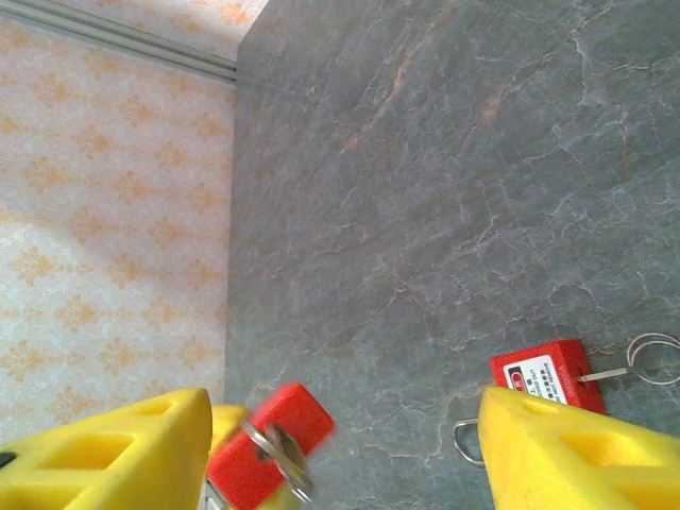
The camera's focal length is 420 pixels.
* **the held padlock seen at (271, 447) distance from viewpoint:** 12.0 cm
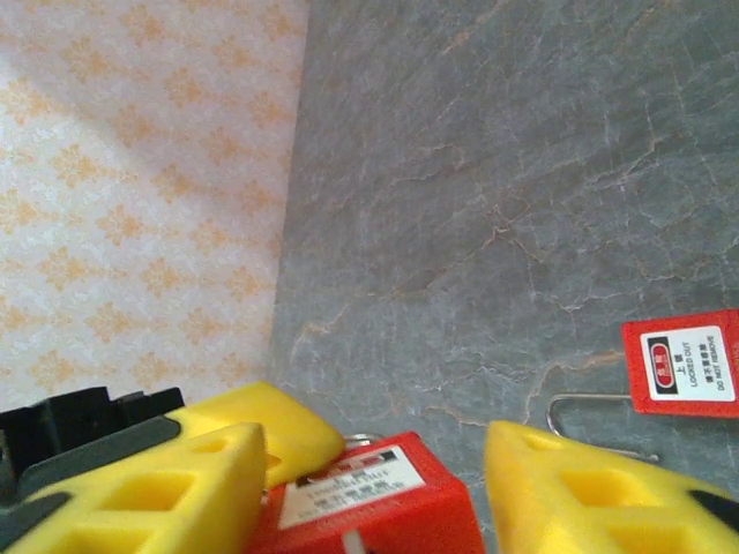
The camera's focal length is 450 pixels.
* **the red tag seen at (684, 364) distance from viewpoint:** 17.4 cm
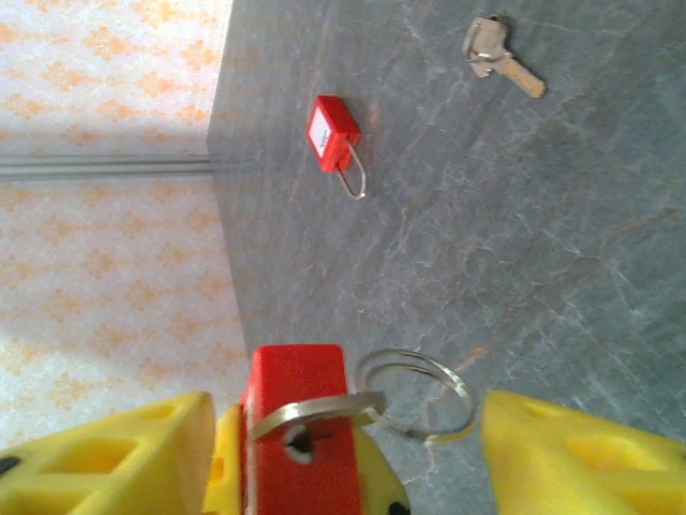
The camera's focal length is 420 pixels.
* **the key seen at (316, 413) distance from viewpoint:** 7.6 cm
